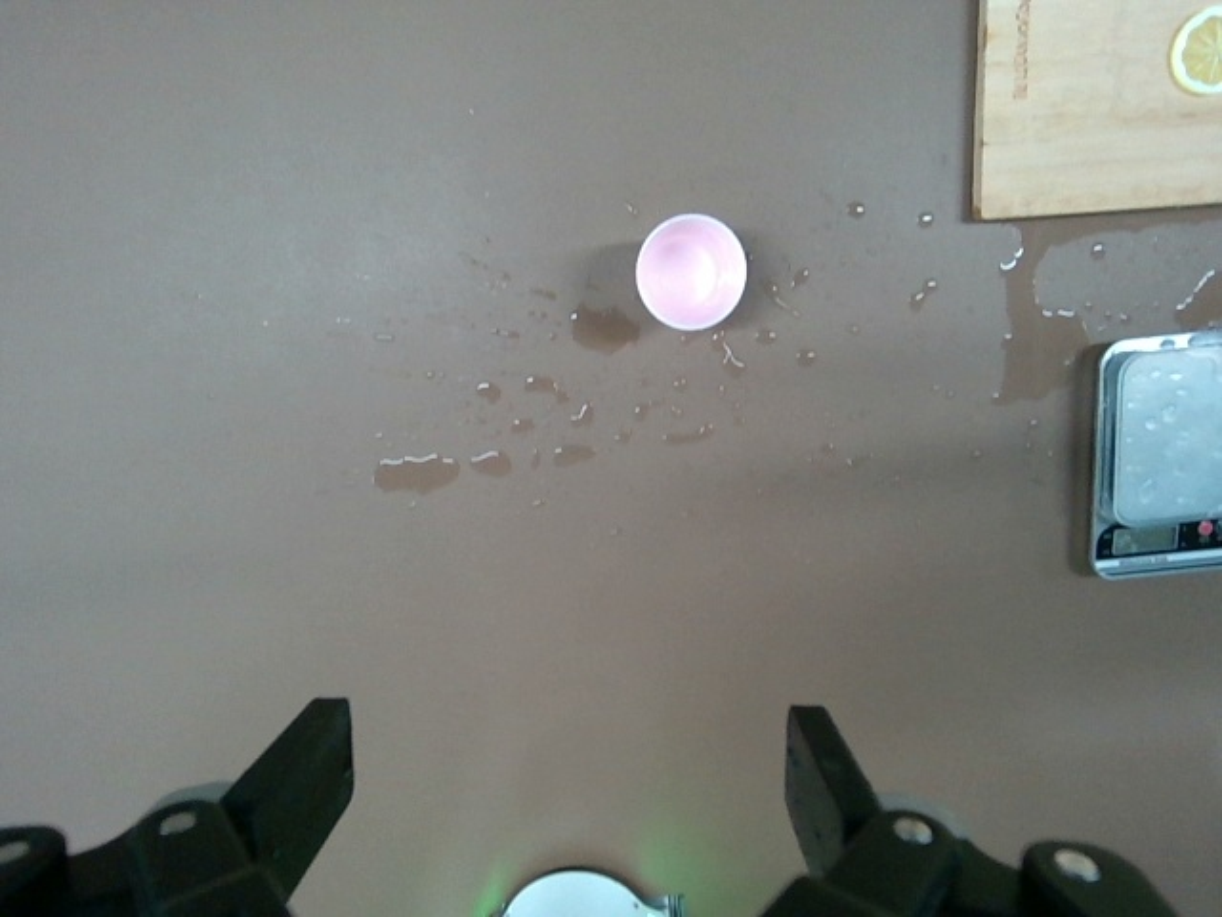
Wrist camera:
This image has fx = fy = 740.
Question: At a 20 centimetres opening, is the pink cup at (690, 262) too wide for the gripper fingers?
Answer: no

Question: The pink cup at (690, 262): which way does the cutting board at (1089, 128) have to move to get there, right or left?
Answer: left

